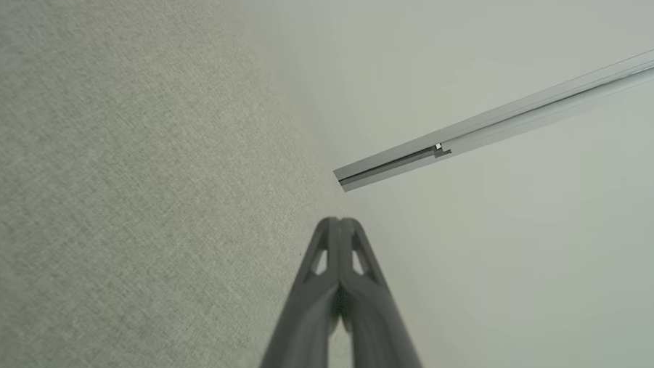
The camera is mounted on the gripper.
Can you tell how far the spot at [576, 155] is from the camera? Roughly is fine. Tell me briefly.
Estimated at 69 cm.

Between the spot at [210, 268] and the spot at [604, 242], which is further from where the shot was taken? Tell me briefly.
The spot at [604, 242], I'd say.

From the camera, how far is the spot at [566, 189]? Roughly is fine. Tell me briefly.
72 cm, roughly.

